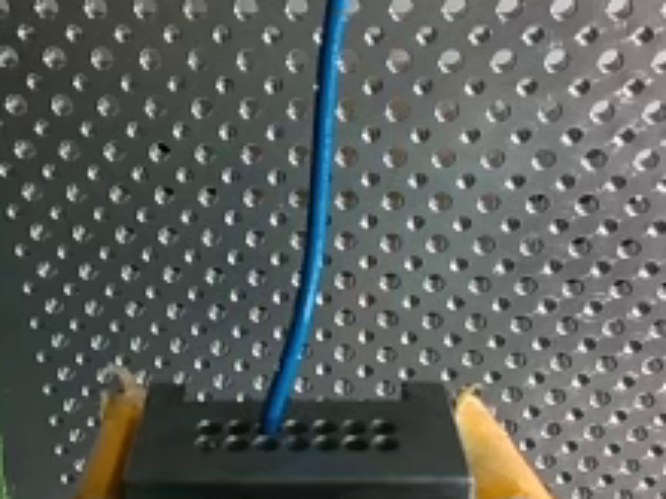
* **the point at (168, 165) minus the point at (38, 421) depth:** -7.3cm
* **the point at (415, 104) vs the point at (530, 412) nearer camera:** The point at (415, 104)
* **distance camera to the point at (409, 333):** 43.2cm
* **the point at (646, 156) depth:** 38.4cm
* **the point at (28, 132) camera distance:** 39.0cm
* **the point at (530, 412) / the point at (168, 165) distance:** 21.1cm
